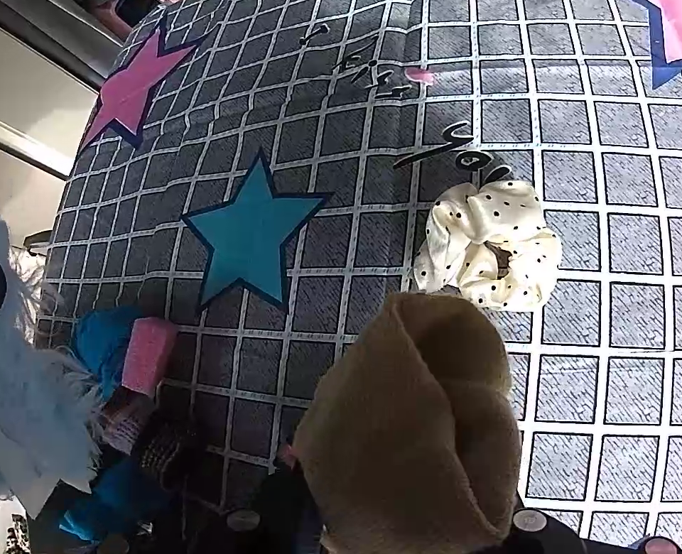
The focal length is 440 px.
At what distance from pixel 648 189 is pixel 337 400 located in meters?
0.236

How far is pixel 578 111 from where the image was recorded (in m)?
0.246

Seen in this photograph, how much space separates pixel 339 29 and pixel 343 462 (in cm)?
38.3

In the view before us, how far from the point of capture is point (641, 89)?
9.02 inches

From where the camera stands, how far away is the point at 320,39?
0.362 meters

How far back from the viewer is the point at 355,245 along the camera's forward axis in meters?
0.285

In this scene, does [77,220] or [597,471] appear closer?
[597,471]

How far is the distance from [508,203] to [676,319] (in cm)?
11.9

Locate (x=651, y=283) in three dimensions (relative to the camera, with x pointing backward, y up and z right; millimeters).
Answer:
(-201, 1, 173)

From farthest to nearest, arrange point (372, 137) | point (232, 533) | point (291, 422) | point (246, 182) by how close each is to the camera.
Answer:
point (246, 182)
point (372, 137)
point (291, 422)
point (232, 533)

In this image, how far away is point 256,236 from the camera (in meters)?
0.321

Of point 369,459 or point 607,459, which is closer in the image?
point 369,459

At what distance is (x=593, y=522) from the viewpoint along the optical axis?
17.9cm

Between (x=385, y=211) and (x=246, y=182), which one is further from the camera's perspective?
(x=246, y=182)

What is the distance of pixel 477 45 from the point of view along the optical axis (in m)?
0.291

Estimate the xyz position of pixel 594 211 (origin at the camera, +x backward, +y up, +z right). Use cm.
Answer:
(-22.6, 4.2, 14.8)

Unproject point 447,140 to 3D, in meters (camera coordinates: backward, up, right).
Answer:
(-0.277, 0.093, 0.069)

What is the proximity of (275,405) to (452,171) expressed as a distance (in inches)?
7.48

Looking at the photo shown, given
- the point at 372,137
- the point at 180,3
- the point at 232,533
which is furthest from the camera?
the point at 180,3

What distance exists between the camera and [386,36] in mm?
323

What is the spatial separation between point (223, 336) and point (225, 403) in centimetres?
4.9

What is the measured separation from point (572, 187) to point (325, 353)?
0.185 m

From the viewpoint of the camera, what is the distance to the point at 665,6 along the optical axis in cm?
23.2
